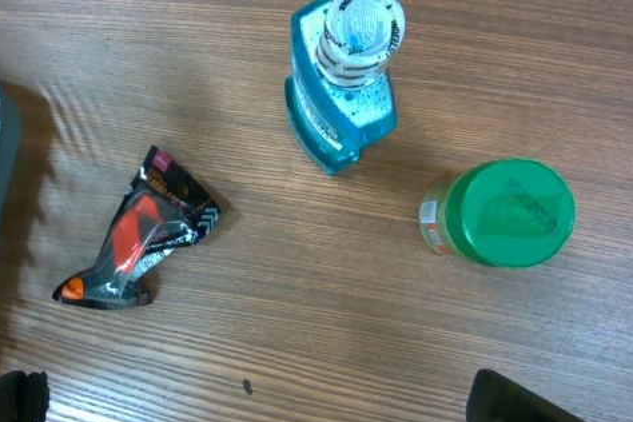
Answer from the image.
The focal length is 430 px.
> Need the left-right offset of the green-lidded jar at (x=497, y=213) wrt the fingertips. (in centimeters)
About 14 centimetres right, I think.
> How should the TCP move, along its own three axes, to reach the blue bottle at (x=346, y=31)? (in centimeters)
4 centimetres right, 7 centimetres up and 11 centimetres forward in the hand's frame.
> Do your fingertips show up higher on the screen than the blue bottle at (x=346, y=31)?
Nope.
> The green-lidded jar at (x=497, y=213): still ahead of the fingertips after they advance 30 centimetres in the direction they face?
nope
